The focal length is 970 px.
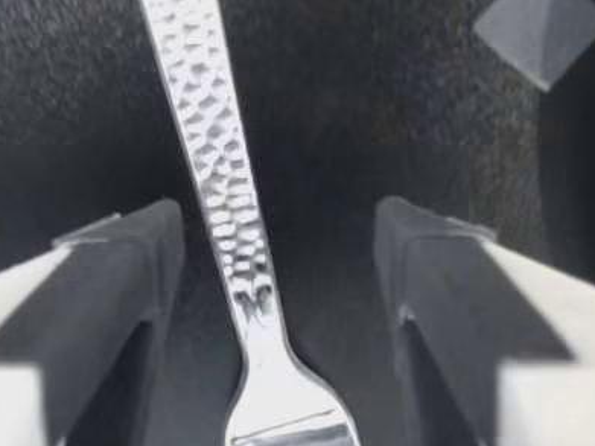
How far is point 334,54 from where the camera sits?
0.166 metres

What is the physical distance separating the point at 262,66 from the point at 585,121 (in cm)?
6.0

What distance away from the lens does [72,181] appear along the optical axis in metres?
0.166

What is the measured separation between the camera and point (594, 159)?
179 millimetres

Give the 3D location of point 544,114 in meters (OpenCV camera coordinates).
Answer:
(0.044, -0.019, 0.175)

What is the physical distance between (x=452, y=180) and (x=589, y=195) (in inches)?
1.05

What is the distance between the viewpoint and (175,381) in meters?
0.179

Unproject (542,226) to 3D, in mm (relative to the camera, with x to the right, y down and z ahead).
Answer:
(45, 1, 181)

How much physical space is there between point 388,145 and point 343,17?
0.024 meters

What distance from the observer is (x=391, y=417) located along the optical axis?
0.188 m

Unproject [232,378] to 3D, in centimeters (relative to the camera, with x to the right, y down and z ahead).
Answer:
(-1.2, 2.9, 18.0)

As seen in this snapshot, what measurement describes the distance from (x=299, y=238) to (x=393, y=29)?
40 mm

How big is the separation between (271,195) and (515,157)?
0.045 metres

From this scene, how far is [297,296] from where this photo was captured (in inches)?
7.02

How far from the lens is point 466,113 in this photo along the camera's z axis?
17.3 centimetres

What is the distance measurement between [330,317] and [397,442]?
0.098ft

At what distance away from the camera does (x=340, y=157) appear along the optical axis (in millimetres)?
172

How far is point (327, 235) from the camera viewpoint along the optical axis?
17.6cm
